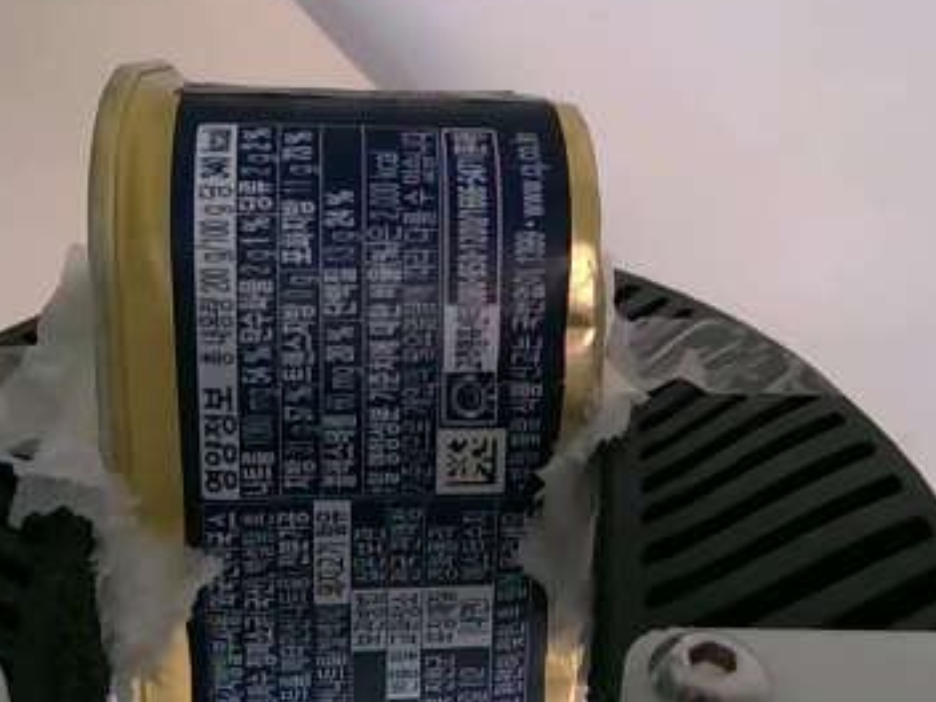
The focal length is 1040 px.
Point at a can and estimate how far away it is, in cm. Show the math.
Position in the image: (347, 277)
Edges: (130, 487), (542, 465)
Apparent span = sqrt((542 - 130)^2 + (487 - 465)^2) = 413 px
Physical span ≈ 4.0 cm
Depth = focal length * physical span / apparent span = 1040 * 4.0 / 413 = 10.1 cm
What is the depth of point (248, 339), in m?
0.098
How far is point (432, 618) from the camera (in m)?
0.106
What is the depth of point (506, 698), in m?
0.108
